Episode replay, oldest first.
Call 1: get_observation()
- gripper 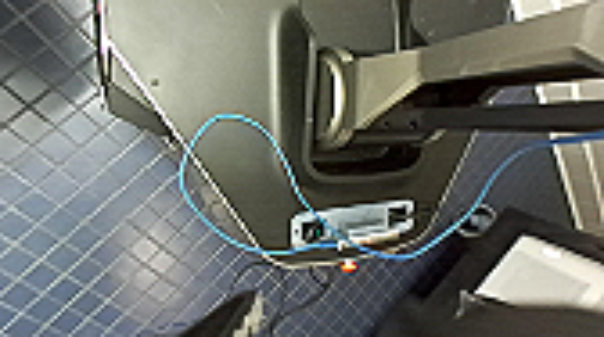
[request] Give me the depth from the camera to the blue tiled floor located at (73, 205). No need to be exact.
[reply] ~24 inches
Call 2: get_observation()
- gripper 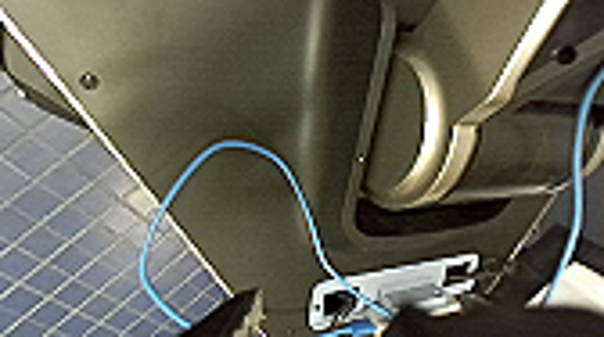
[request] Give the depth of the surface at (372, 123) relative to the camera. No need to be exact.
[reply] ~9 inches
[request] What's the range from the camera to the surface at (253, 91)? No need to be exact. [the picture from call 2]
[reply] ~9 inches
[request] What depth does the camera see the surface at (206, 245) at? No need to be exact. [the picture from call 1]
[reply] ~30 inches
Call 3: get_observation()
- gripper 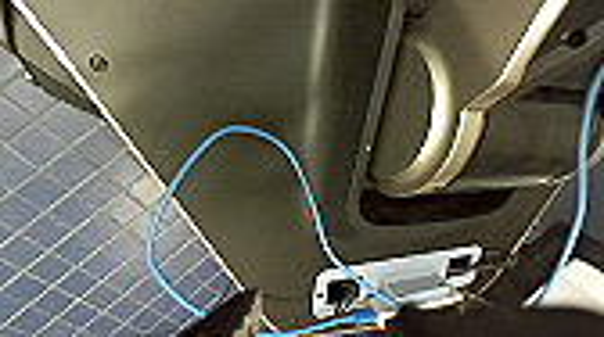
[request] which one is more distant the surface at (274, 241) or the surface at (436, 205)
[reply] the surface at (436, 205)
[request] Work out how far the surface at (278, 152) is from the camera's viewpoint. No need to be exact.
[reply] ~10 inches
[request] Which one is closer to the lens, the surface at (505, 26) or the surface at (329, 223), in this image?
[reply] the surface at (505, 26)
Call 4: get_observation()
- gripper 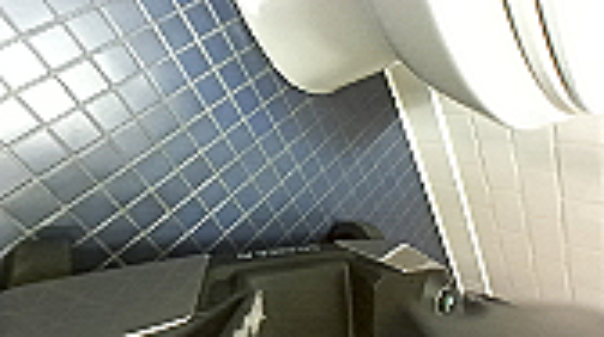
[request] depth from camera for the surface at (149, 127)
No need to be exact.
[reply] ~21 inches
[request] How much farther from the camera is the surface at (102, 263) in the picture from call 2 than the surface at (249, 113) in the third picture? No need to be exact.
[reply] 13 inches
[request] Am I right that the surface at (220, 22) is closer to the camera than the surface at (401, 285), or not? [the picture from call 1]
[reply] yes
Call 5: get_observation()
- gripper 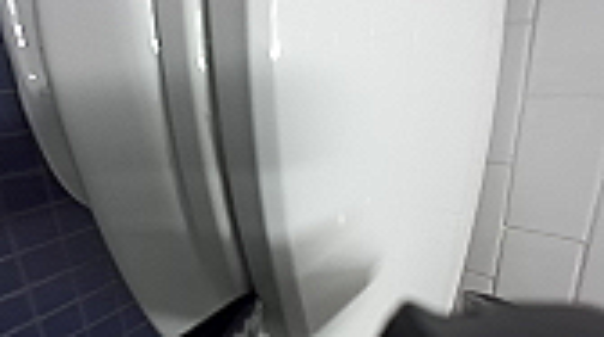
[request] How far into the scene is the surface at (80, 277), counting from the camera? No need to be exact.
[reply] ~19 inches
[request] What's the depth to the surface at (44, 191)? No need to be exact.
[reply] ~18 inches
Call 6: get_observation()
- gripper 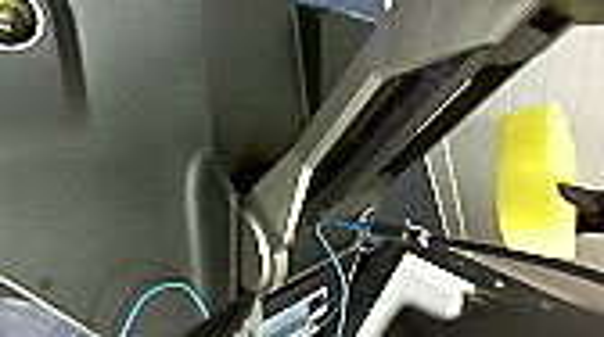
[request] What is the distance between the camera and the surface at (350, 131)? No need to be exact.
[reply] ~12 inches
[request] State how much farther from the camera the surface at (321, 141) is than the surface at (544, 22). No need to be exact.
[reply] ~4 inches
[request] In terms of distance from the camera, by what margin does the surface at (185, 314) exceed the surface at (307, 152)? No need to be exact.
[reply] ~3 inches
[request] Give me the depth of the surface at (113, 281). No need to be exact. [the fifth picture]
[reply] ~21 inches
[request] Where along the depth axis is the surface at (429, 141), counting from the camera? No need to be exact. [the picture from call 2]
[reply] ~8 inches
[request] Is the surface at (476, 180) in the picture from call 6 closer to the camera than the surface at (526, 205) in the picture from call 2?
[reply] no
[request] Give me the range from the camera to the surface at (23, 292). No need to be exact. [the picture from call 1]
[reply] ~24 inches
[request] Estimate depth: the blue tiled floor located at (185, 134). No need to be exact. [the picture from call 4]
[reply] ~22 inches
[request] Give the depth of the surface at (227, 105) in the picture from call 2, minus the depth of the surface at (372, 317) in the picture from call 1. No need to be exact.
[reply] -33 inches
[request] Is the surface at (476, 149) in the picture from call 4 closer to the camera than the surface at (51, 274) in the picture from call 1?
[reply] no
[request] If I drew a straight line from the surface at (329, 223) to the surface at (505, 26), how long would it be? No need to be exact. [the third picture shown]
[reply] ~7 inches
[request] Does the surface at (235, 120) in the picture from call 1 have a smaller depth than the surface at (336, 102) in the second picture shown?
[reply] no
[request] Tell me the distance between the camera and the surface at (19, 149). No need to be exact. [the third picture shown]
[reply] ~18 inches
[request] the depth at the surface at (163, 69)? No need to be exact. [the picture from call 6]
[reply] ~13 inches
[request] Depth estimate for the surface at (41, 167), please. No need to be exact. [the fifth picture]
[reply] ~17 inches
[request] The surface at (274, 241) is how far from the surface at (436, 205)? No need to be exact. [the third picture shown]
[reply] ~7 inches
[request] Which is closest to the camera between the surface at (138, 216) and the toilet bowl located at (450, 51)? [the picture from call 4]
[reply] the toilet bowl located at (450, 51)
